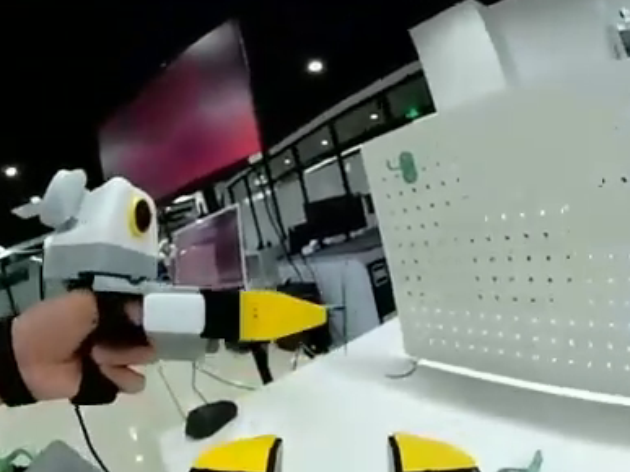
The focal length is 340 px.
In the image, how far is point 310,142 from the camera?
5076 millimetres

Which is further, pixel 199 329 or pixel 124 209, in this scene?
pixel 124 209

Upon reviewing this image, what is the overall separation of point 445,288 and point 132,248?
40.2cm

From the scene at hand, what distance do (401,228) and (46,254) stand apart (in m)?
0.448

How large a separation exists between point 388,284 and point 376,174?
202.2 cm

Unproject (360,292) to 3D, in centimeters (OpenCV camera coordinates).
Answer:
(32.6, 40.1, 242.5)

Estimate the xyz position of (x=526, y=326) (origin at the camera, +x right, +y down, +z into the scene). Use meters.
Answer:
(0.260, 0.105, 0.355)

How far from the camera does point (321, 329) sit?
104.55 inches

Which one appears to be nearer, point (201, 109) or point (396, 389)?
point (396, 389)

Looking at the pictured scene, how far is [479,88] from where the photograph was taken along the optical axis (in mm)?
2296

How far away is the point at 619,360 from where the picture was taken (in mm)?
249

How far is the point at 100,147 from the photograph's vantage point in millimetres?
905

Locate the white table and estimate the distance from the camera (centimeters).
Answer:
(329,406), 47.4 centimeters

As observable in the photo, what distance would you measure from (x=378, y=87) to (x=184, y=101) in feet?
12.136

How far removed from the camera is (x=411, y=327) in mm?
531

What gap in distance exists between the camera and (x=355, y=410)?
442 millimetres

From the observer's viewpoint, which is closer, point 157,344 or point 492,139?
point 157,344

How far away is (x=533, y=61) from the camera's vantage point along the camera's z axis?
81.86 inches

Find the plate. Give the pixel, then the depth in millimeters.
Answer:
[622, 266], 243 millimeters
